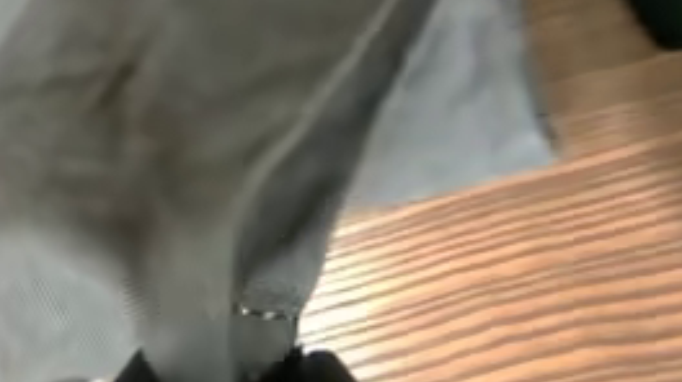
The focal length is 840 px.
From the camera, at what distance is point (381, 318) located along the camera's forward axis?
329 millimetres

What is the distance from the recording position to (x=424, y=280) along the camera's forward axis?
319 millimetres

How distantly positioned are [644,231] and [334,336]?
0.12m

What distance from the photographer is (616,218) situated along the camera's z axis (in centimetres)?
29.7

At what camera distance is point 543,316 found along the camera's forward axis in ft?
1.04

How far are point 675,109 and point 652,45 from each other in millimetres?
23

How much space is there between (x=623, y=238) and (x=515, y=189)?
39 millimetres

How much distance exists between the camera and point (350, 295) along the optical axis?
32.7 centimetres

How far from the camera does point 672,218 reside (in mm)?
295

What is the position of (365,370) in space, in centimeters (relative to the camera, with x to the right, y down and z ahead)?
(0.8, 6.9, 34.1)

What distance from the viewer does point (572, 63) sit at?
0.28 meters

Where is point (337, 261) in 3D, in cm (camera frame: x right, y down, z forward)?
(-0.2, 2.6, 32.1)

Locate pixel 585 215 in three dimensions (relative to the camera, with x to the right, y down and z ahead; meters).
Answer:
(0.081, 0.007, 0.298)

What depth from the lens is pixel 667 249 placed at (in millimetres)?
300

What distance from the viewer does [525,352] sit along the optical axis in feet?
1.07
